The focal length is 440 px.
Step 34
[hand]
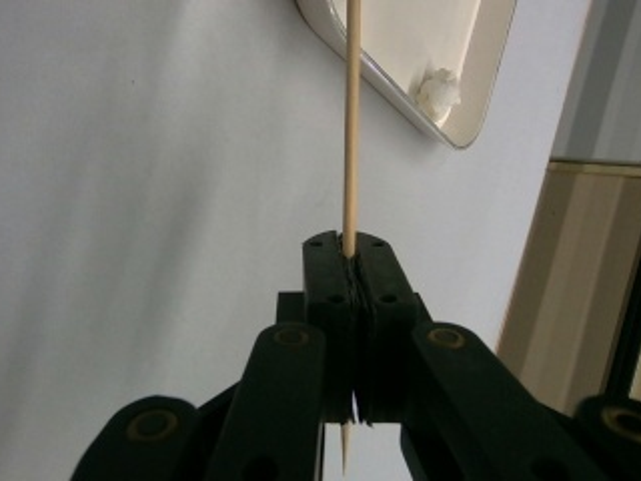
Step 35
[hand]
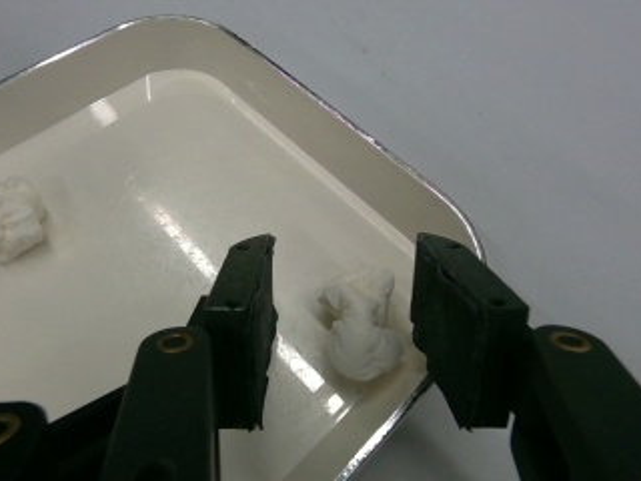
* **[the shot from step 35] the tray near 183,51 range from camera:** 15.6 centimeters
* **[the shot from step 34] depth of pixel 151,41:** 10.7 centimeters
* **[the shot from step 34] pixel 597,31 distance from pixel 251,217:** 155.2 centimeters
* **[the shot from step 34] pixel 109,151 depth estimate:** 10.4 centimeters
